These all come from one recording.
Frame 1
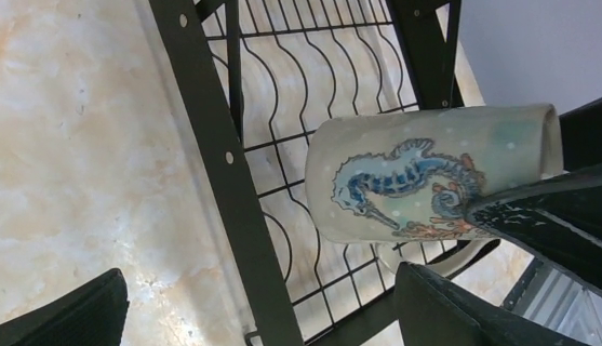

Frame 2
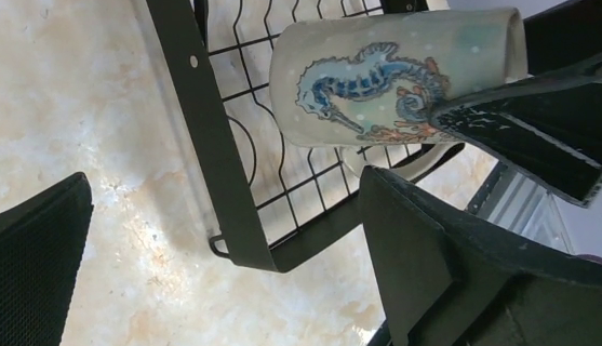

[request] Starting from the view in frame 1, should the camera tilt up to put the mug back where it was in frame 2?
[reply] No
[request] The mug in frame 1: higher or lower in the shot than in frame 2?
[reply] Lower
